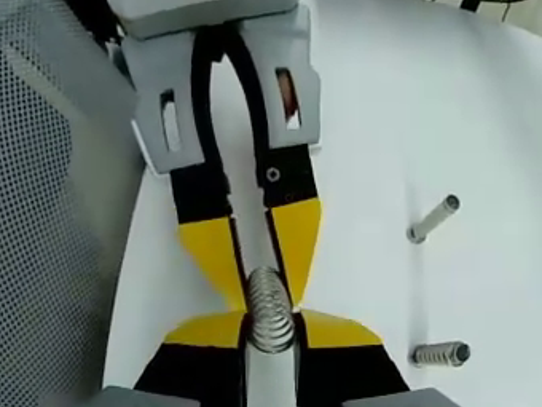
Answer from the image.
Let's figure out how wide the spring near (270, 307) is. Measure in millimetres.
approximately 16 millimetres
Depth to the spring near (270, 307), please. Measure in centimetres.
approximately 12.1 centimetres
